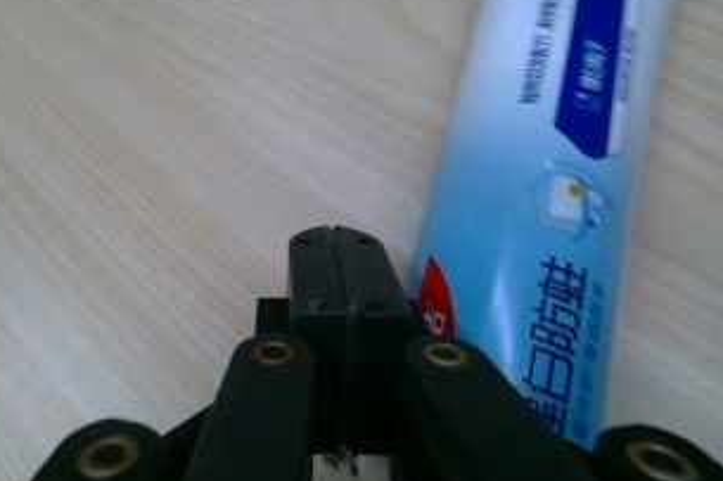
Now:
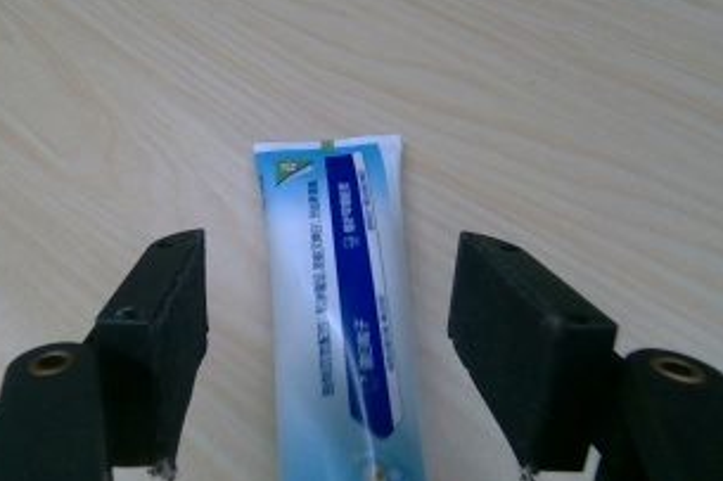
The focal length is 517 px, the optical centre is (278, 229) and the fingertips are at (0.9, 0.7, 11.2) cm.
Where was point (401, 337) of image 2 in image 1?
[645, 75]
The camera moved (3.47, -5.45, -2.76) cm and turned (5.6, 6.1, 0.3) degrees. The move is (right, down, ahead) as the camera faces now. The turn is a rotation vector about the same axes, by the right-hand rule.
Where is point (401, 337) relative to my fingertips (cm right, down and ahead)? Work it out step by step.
Match in image 1: (645, 75)
Lens distortion: small
Without the rotation = (645, 75) rotated by (-5.6, -6.1, -0.3) degrees = (560, 135)
Shift in y = 135 - 337 = -202 px
Pixels from centre = 135 - 229 = -94 px
Depth = (focal length * move down - pixels from centre * move ahead) / shift = (517 * (-5.45) - (-94) * (-2.76)) / (-202) = (-2817.65 - 259.44) / (-202) = -3077.09 / (-202) = 15.2 cm
Right of the camera = (x - centre x) * depth / focal length = (401 - 278) * 15.2 / 517 = 3.6 cm
Down from the camera = (y - centre y) * depth / focal length = (337 - 229) * 15.2 / 517 = 3.2 cm
Offset = (right, down, depth) - fingertips = (3.6, 3.2, 15.2) - (0.9, 0.7, 11.2) = (2.7, 2.5, 4.0) cm
Would the fingertips close on that exact spot? no
